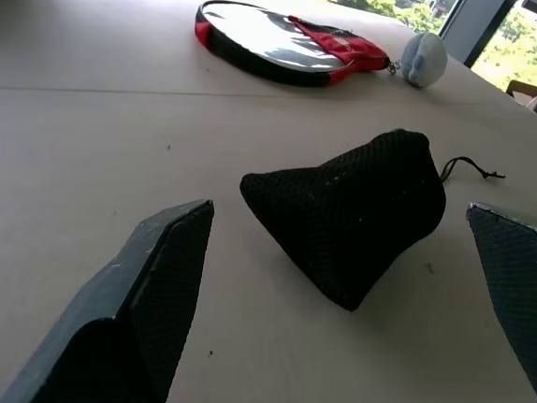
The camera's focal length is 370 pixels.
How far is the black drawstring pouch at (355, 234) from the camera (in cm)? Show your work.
Actual size ≈ 6.9 cm
Endpoints: (333, 159), (371, 286)
Apparent size = sqrt((371 - 333)^2 + (286 - 159)^2) = 133 px
Distance from the camera = focal length * actual size / apparent size = 370 * 6.9 / 133 = 19.2 cm
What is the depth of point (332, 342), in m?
0.157
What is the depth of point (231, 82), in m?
0.319
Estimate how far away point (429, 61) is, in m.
0.496
